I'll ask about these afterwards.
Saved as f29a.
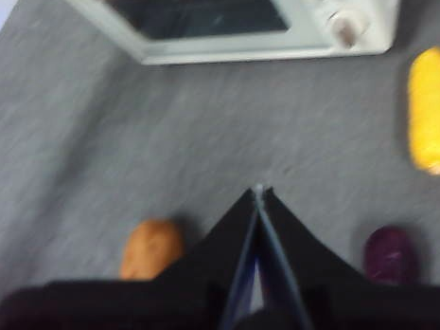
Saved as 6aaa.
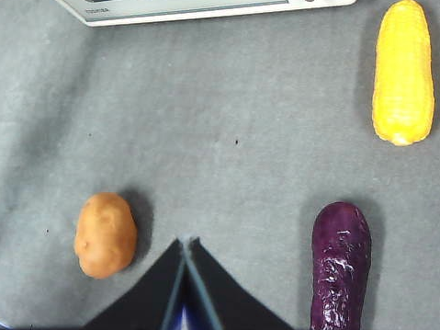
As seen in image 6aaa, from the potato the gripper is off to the right.
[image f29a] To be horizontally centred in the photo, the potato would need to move right.
